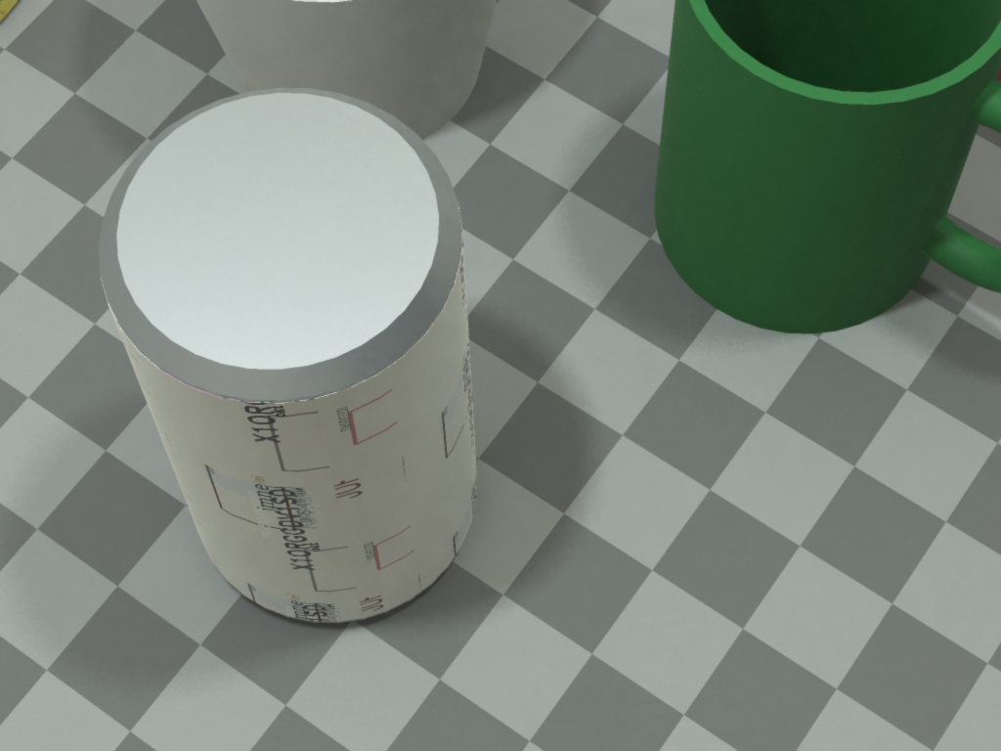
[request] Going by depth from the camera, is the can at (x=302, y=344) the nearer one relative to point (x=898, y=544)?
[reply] yes
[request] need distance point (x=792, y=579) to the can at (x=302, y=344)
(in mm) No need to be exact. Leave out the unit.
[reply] 158
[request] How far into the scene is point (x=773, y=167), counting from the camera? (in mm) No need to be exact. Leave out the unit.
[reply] 420
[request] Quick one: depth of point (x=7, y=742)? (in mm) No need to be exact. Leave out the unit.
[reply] 436
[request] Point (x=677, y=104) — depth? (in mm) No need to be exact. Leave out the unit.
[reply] 437
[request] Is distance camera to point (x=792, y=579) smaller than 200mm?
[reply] no
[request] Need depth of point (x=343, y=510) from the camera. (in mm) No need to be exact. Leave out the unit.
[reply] 388
